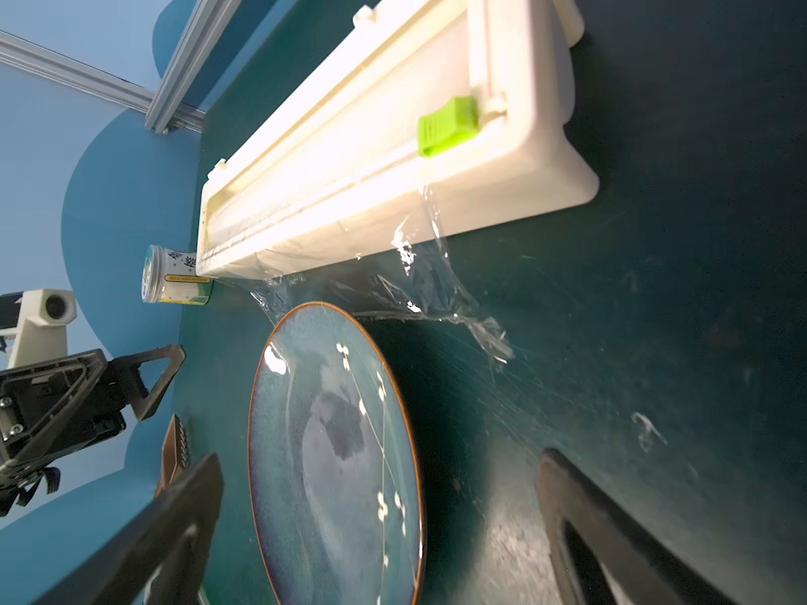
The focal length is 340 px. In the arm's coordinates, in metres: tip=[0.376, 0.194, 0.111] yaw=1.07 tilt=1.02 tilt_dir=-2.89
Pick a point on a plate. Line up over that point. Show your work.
Plate: pixel (338, 461)
Spot straight below the gripper: (528, 439)
Error right in the picture: about -0.141 m
Error up in the picture: about -0.033 m
Picture right, in the arm's axes = (cos(yaw), sin(yaw)) = (cos(1.07), sin(1.07)) = (0.480, 0.877)
Picture up, in the arm's axes = (-sin(yaw), cos(yaw)) = (-0.877, 0.480)
Move = error right * picture right + error up * picture up = -0.141 * (0.480, 0.877) + (-0.033) * (-0.877, 0.480) = (-0.039, -0.139) m
Target = tip + move = (0.376, 0.194) + (-0.039, -0.139) = (0.337, 0.055) m
Distance to move = sqrt((-0.039)^2 + (-0.139)^2) = 0.144 m
Lined up already (within 0.02 m)? 0.144 >= 0.02, so no
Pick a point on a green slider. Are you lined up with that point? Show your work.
Green slider: pixel (447, 125)
Spot straight below the gripper: (528, 439)
Error right in the picture: about 0.021 m, after correcting for the viewing angle (in raw pixels, the point is left of the landing spot)
Error up in the picture: about 0.101 m
Picture right, in the arm's axes = (cos(yaw), sin(yaw)) = (cos(1.07), sin(1.07)) = (0.480, 0.877)
Picture up, in the arm's axes = (-sin(yaw), cos(yaw)) = (-0.877, 0.480)
Move = error right * picture right + error up * picture up = 0.021 * (0.480, 0.877) + 0.101 * (-0.877, 0.480) = (-0.078, 0.067) m
Target = tip + move = (0.376, 0.194) + (-0.078, 0.067) = (0.298, 0.261) m
Distance to move = sqrt((-0.078)^2 + 0.067^2) = 0.103 m
Lined up (within 0.02 m)? 0.103 >= 0.02, so no
